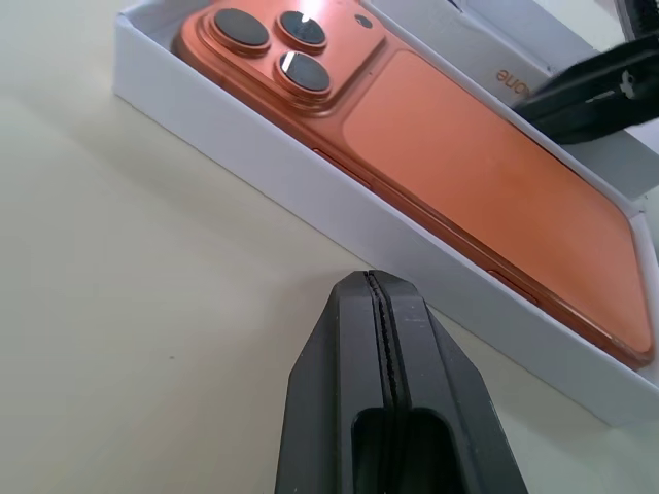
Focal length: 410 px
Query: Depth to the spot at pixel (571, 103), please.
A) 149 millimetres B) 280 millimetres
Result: A)
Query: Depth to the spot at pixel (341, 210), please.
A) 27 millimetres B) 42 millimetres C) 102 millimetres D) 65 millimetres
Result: C)
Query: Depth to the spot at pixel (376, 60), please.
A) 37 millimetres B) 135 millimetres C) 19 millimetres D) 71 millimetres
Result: B)
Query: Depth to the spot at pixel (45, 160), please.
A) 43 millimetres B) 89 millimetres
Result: B)
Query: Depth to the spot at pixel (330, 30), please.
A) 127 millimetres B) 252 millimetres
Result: A)
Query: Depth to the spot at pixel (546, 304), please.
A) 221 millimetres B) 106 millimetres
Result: B)
